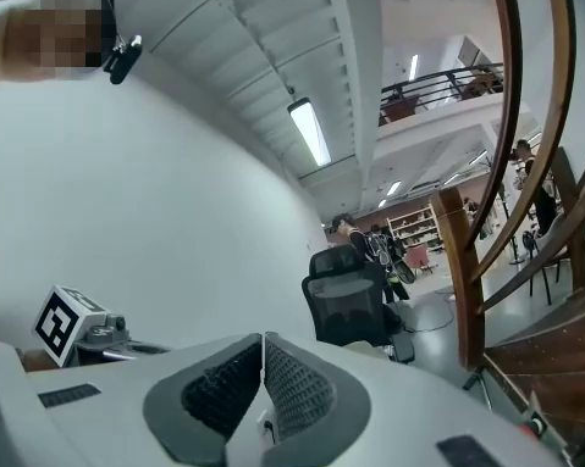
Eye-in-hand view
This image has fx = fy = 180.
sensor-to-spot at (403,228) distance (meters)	5.93
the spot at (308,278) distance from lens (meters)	1.29
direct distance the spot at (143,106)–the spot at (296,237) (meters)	1.85
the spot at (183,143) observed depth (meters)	0.85
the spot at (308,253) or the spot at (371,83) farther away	spot at (308,253)
